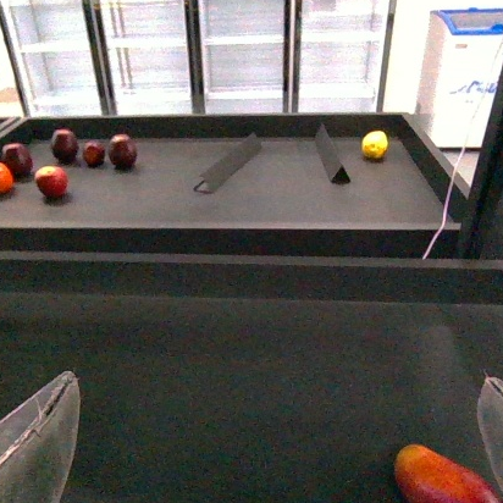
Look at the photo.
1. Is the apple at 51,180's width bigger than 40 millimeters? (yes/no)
yes
